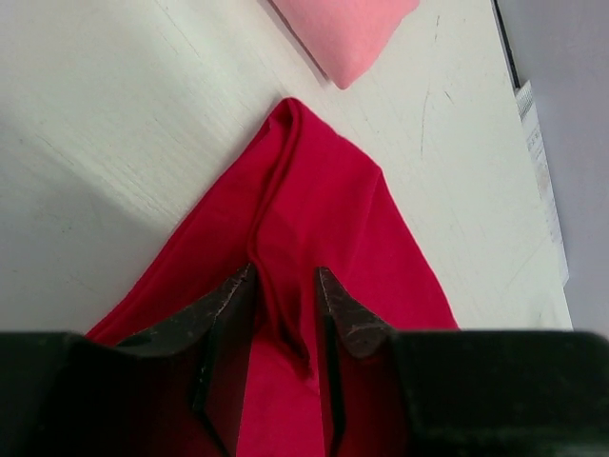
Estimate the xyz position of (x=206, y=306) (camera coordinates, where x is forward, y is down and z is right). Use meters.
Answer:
(0.100, 0.020, -0.024)

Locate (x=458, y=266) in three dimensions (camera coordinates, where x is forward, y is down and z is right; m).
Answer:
(0.278, 0.025, 0.120)

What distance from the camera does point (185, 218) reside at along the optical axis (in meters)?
0.136

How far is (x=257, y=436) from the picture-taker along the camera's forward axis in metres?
0.172

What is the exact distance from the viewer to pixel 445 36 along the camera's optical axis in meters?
0.227

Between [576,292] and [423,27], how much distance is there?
0.515 metres

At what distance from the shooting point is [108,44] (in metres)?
0.113

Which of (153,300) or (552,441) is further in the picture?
(153,300)

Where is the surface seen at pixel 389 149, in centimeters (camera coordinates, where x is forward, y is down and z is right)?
(20.7, -4.6, 5.1)

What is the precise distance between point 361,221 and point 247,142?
0.071m

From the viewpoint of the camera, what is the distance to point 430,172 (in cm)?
23.6

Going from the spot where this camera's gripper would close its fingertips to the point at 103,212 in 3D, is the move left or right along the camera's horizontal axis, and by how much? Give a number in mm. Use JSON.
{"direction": "left", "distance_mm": 57}

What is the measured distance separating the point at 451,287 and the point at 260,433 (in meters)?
0.175

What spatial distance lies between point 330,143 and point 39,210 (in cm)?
11.5

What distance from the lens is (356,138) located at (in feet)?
0.618

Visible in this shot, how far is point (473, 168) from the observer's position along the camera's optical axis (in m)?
0.273

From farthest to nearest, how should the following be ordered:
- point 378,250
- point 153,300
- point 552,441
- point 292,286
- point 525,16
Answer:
1. point 525,16
2. point 378,250
3. point 292,286
4. point 153,300
5. point 552,441

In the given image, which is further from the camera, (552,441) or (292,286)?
(292,286)

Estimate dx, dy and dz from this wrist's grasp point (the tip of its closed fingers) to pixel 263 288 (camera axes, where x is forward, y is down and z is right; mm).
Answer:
(8, 7, -9)

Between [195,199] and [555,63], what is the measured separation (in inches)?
13.69

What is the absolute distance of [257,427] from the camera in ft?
0.561

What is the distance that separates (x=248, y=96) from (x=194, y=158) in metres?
0.034

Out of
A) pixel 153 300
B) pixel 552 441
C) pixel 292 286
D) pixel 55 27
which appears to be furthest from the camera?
pixel 292 286

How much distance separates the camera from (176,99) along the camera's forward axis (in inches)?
5.07

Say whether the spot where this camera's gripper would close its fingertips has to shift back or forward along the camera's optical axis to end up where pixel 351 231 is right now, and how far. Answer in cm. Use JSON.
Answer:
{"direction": "forward", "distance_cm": 3.5}

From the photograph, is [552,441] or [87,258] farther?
[87,258]

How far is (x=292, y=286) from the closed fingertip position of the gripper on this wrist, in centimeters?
1.8
